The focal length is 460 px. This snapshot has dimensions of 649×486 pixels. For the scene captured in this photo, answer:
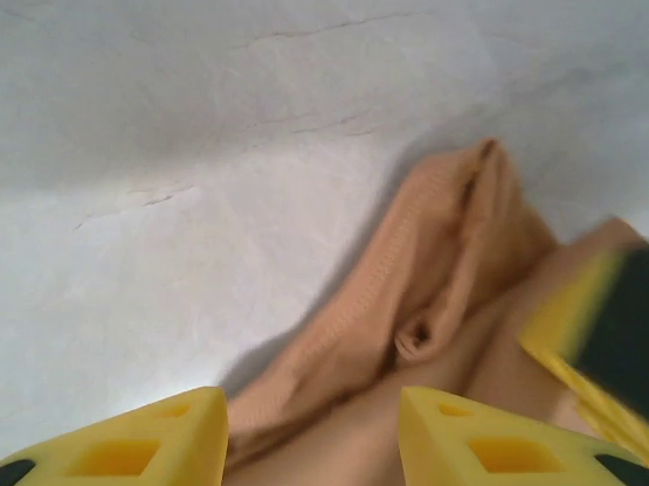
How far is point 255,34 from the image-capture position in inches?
5.72

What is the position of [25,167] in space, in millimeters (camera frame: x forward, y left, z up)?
(136, 92, 23)

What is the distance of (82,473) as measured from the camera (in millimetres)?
62

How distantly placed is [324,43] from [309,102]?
2.0 cm

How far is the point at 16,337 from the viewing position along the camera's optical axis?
0.146m

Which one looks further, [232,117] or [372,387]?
[372,387]

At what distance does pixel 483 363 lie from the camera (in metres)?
0.170

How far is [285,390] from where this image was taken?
169 millimetres

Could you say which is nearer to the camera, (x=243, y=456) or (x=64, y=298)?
(x=64, y=298)

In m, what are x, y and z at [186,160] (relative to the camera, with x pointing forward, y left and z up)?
(0.148, 0.045, 0.027)

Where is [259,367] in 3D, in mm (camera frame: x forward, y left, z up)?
(170, 24, -46)

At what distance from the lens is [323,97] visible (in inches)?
6.11

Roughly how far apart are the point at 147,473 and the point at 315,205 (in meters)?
0.113

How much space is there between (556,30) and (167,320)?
17.7cm

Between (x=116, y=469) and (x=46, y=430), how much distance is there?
0.354 feet

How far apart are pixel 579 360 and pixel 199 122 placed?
0.126 m

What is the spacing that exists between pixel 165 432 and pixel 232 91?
0.361 ft

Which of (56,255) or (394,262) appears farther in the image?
(394,262)

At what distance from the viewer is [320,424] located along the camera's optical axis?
6.86 inches

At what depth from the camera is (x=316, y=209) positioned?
16.3 cm

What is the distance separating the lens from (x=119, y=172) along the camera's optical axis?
14.4cm
